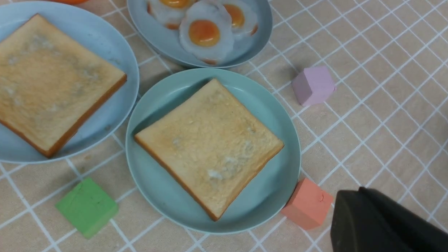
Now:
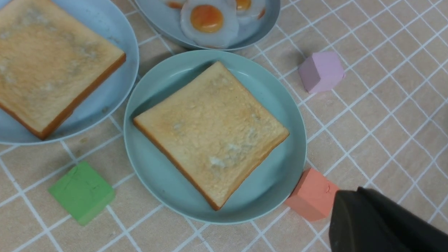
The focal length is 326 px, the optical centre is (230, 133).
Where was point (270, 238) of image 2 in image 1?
[268, 247]
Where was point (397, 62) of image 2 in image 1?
[388, 74]
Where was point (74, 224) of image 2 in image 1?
[79, 238]
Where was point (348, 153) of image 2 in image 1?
[342, 163]
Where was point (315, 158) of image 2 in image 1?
[310, 169]
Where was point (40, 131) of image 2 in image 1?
[46, 150]
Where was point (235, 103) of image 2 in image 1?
[231, 118]
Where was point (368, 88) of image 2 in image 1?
[360, 100]
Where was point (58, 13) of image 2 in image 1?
[62, 38]
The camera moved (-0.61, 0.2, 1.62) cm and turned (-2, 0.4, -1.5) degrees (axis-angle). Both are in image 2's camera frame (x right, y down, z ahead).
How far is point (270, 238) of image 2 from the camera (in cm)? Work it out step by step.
Same point in image 1: (268, 247)
Lens distortion: small
With the camera's turn undone = (268, 247) rotated by (2, -0.4, 1.5) degrees = (262, 235)
Parallax in x = 262 − 270 = -8 px, too small to triangulate
Depth by eye ≈ 31.4 cm
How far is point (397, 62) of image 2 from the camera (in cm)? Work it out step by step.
Same point in image 1: (388, 74)
Lens distortion: small
With the camera's turn undone = (388, 74) rotated by (2, -0.4, 1.5) degrees = (388, 67)
Parallax in x = 388 − 397 = -9 px, too small to triangulate
Depth by eye ≈ 46.1 cm
